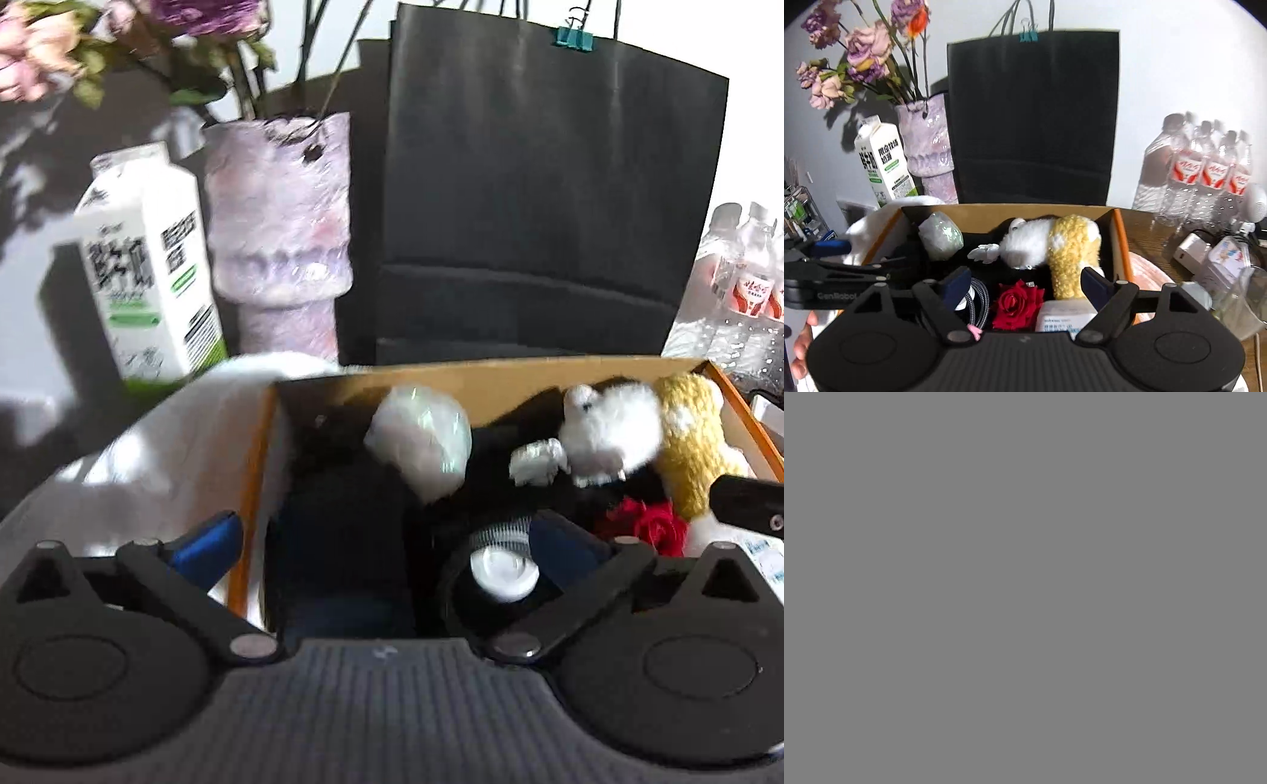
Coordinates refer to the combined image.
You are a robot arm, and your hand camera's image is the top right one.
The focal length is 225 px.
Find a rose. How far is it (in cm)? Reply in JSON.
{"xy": [1017, 305], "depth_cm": 20.7}
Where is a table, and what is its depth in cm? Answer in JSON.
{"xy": [1155, 229], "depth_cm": 38.1}
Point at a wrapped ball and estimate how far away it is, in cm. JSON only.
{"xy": [941, 238], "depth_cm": 26.9}
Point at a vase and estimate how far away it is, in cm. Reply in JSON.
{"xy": [929, 145], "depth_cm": 35.0}
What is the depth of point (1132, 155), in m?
0.371
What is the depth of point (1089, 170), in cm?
29.8
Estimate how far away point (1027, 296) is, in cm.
21.4
